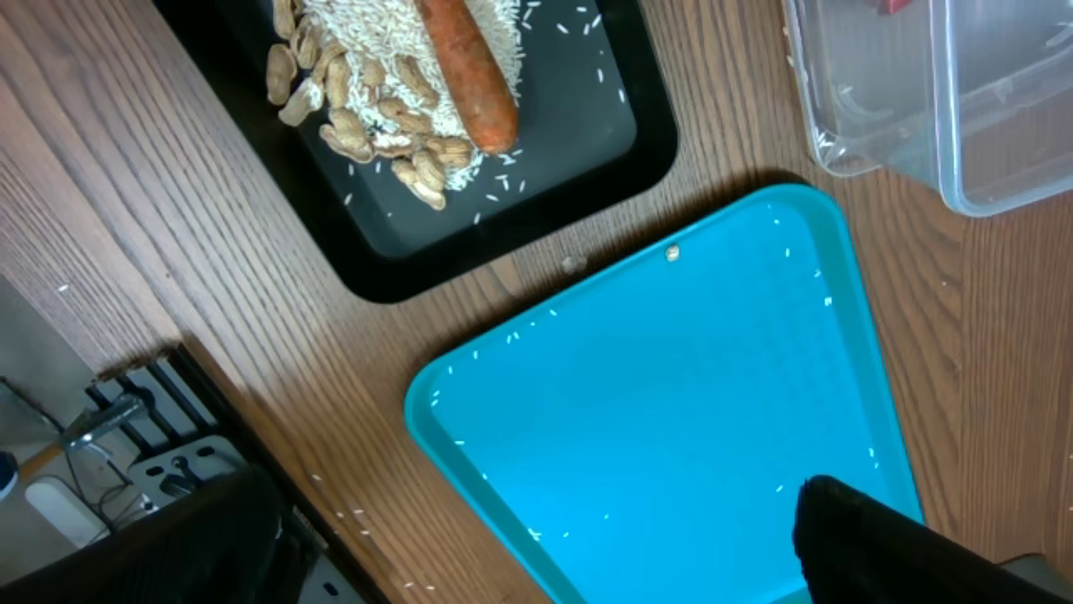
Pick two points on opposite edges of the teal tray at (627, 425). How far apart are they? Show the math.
Physical size ≈ 30.6 cm
Edges: (501, 539), (877, 347)
Size in pixels = sqrt((877 - 501)^2 + (539 - 347)^2) = 422 px
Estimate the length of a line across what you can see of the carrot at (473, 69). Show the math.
Physical size ≈ 2.5 cm
Edges: (446, 81), (495, 60)
Size in pixels = sqrt((495 - 446)^2 + (81 - 60)^2) = 53 px
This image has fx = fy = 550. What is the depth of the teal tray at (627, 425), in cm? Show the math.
Distance from the camera = focal length * physical size / size in pixels = 550 * 30.6 / 422 = 39.9 cm
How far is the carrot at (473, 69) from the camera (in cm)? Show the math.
Distance from the camera = focal length * physical size / size in pixels = 550 * 2.5 / 53 = 25.9 cm
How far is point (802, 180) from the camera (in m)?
0.326
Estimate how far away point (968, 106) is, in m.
0.307
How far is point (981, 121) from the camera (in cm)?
31.2
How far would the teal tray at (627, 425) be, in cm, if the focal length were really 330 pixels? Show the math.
Distance from the camera = focal length * physical size / size in pixels = 330 * 30.6 / 422 = 23.9 cm
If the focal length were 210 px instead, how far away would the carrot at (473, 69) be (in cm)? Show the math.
Distance from the camera = focal length * physical size / size in pixels = 210 * 2.5 / 53 = 9.9 cm
